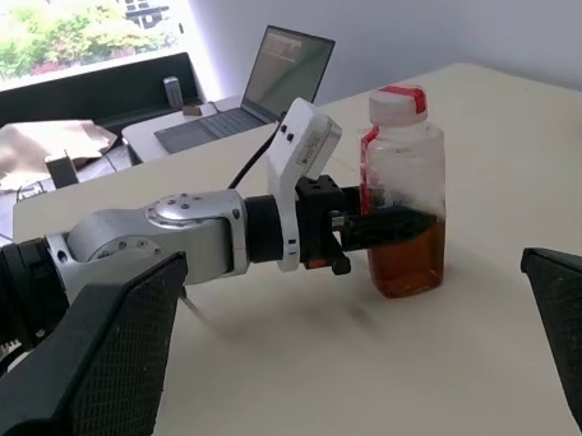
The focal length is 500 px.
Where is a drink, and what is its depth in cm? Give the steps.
Location: (406, 264)
Edge pixels: (373, 281), (443, 250)
Span in the image = √((443 - 373)² + (281 - 250)²) = 77 px
Physical span ≈ 5.8 cm
Distance = focal length · physical span / span in the image = 500 · 5.8 / 77 = 37.7 cm
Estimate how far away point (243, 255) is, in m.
0.341
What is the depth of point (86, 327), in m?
0.068
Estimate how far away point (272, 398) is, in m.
0.331
